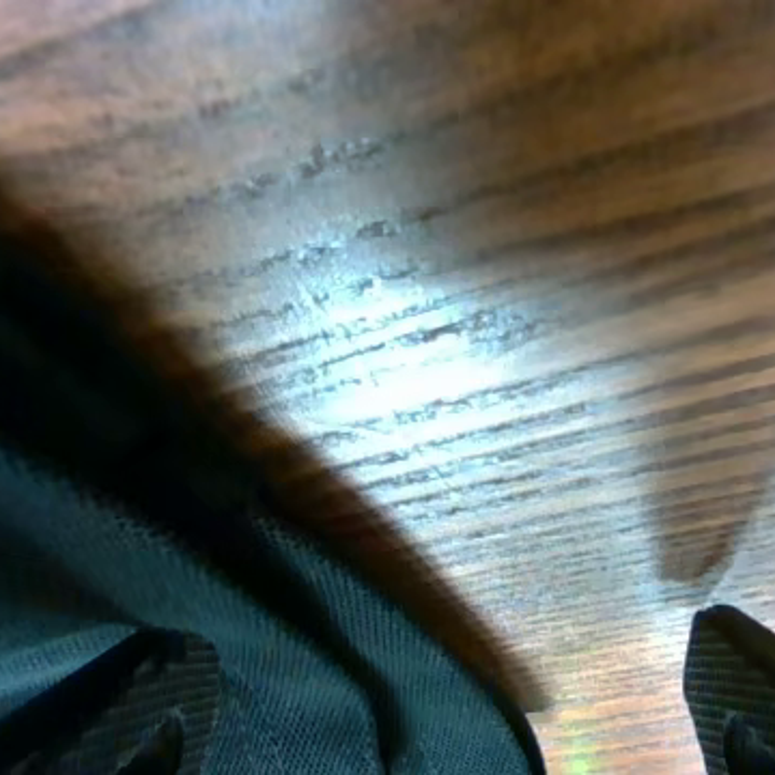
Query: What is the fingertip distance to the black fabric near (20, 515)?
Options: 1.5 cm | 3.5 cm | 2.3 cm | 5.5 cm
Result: 5.5 cm
